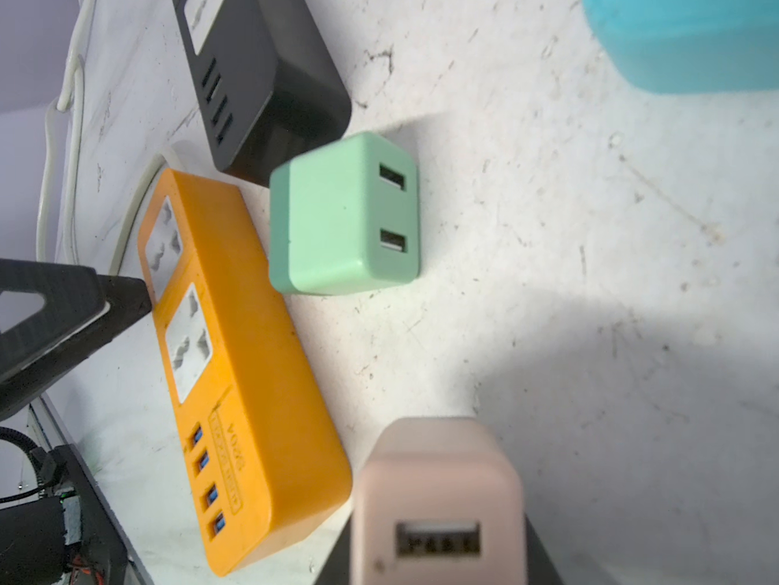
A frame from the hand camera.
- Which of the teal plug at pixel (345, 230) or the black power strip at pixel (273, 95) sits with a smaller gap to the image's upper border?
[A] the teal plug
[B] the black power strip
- B
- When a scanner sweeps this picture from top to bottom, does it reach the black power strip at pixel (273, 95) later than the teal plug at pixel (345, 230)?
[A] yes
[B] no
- B
